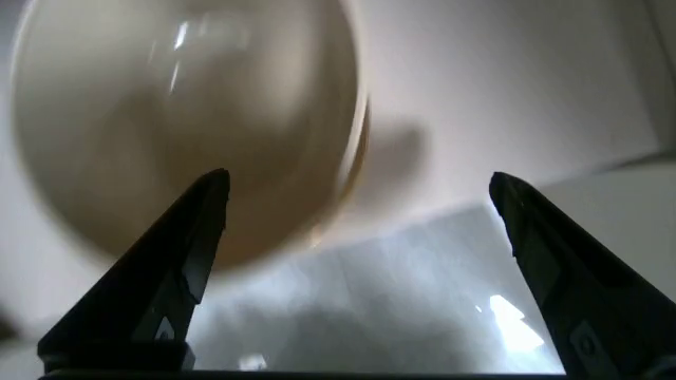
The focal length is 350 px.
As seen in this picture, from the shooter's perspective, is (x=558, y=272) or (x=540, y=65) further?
(x=540, y=65)

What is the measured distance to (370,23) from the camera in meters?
0.193

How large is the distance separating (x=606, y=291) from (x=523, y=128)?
0.127 meters

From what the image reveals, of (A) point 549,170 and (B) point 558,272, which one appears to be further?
(A) point 549,170

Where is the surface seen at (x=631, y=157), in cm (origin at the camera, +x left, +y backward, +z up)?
(-14.2, -16.6, 1.4)

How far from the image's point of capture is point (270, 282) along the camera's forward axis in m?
0.200

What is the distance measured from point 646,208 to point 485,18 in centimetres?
12.3

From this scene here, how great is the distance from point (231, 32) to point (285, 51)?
38 millimetres

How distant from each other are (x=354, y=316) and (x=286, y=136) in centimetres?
10.9

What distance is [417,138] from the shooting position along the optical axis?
18.7 centimetres

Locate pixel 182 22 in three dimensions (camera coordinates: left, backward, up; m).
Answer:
(0.097, -0.213, 0.103)

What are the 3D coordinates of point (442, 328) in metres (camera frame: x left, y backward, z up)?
(-0.054, -0.180, -0.074)

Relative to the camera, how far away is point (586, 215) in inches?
6.64

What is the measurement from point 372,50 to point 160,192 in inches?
5.87

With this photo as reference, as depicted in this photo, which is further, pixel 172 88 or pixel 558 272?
pixel 172 88

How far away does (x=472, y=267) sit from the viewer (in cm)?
17.8

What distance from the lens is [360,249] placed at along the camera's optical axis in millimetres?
190

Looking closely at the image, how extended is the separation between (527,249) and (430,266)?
90 millimetres

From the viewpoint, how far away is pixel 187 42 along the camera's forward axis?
216mm

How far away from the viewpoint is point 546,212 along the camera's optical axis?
8.9 cm

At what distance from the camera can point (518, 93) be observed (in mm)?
178
